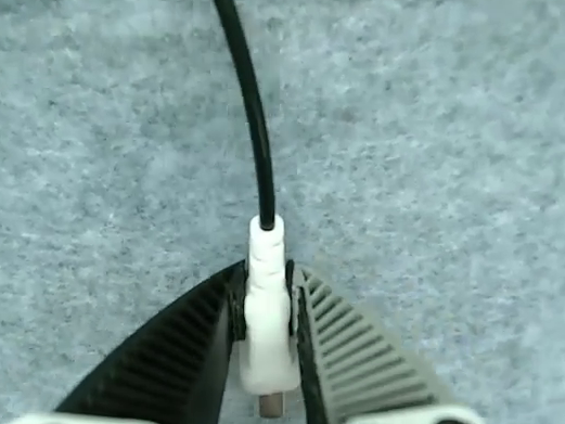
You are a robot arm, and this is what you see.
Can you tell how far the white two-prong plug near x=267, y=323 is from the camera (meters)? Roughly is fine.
0.12 meters.
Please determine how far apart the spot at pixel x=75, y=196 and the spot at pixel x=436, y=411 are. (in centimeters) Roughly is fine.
9 centimeters.
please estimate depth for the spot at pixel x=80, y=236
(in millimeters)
121 millimeters.
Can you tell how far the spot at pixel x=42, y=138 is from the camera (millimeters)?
106 millimeters.
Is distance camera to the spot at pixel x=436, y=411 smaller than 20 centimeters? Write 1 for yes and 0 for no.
1
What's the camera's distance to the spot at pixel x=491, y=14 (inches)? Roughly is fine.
4 inches.
